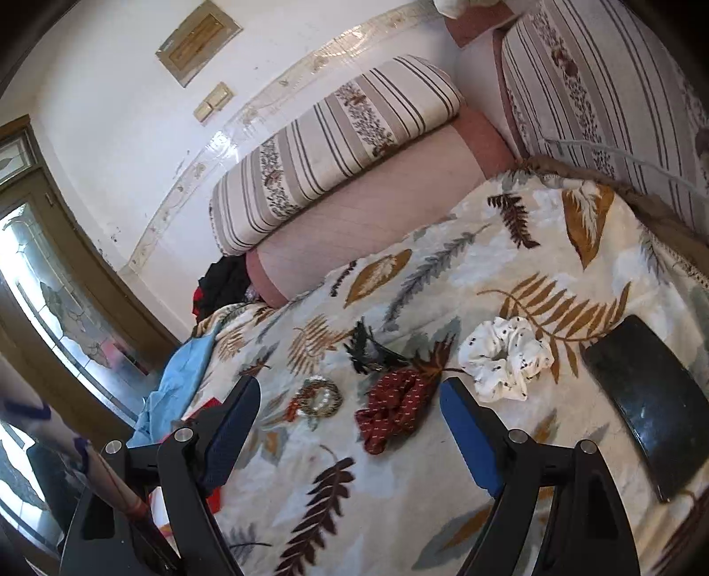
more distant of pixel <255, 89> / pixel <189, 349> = pixel <189, 349>
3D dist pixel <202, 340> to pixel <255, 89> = 35.2 in
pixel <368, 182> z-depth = 23.2 in
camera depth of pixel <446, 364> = 10.9 in
